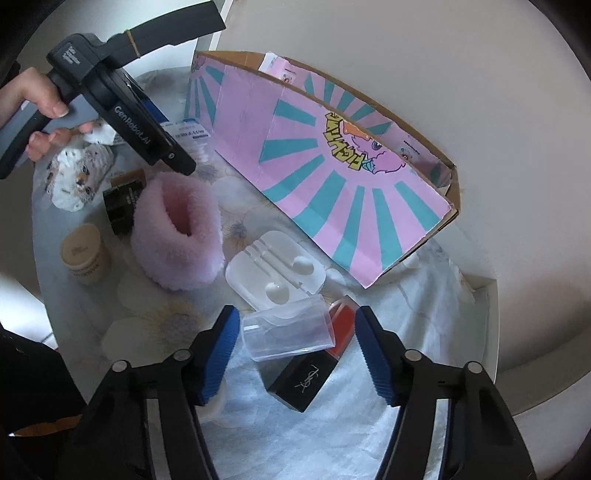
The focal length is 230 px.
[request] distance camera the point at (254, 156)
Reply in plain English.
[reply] 0.186 m from the camera.
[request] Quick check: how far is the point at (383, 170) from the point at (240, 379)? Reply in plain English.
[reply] Just about 0.148 m.
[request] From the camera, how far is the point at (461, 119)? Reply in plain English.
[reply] About 0.180 m from the camera.
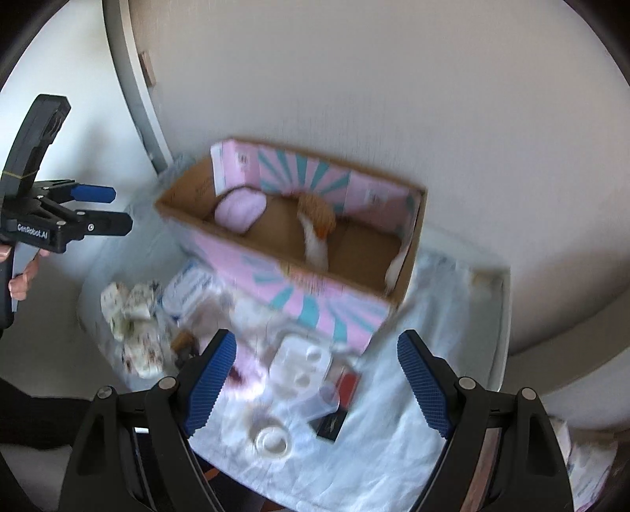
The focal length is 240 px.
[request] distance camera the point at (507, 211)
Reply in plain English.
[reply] 0.222 m from the camera.
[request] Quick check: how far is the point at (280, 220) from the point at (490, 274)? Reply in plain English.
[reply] Just about 0.341 m.
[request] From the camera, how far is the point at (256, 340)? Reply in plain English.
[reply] About 0.281 m from the camera.
